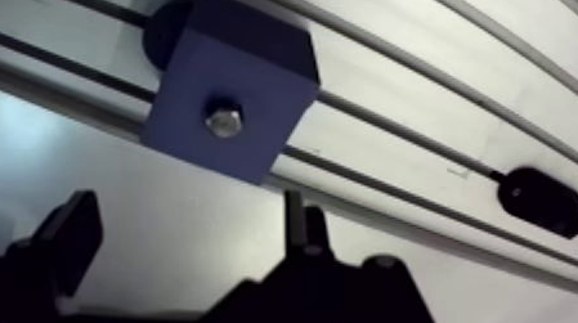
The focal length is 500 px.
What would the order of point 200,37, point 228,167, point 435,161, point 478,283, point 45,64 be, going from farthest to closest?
point 478,283, point 435,161, point 45,64, point 228,167, point 200,37

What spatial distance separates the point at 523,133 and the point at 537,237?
5.22 inches

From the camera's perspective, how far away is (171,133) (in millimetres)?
262

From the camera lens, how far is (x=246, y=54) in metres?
0.237

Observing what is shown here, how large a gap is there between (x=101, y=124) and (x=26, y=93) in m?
0.060

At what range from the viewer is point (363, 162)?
0.367m

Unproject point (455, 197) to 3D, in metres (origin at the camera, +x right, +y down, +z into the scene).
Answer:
(0.137, 0.030, 0.392)

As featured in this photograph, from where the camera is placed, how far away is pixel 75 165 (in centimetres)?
34.2

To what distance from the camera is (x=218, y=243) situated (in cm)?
39.7

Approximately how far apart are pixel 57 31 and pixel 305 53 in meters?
0.165

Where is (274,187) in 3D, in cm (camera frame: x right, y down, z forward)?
(-1.0, 1.9, 36.7)

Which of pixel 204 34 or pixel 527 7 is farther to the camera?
pixel 527 7

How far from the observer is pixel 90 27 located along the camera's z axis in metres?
0.293

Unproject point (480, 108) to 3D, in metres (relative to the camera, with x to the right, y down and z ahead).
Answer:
(0.141, -0.038, 0.343)

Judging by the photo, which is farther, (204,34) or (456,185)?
(456,185)

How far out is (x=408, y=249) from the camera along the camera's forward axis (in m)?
0.407

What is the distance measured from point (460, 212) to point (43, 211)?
355 mm

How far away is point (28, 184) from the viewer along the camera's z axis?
1.156 feet

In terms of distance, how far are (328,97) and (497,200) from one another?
0.579 feet

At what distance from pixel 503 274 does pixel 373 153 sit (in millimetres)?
203

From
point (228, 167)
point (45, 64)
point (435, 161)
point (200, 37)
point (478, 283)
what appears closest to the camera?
point (200, 37)

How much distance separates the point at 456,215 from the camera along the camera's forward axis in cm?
41.3
